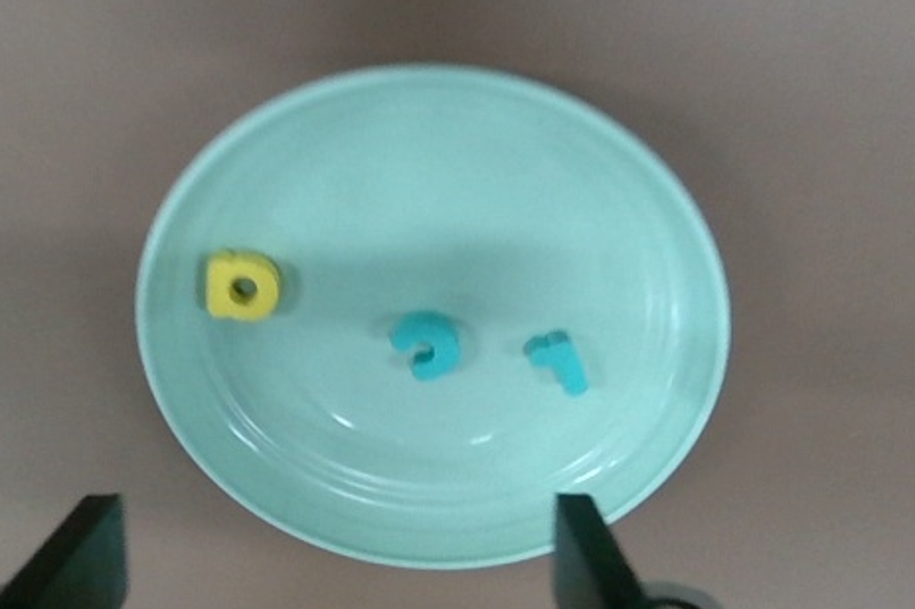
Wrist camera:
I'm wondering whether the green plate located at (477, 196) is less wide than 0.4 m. Yes.
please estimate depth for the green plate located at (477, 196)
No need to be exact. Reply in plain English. In this image, the depth of the green plate located at (477, 196) is roughly 0.26 m.
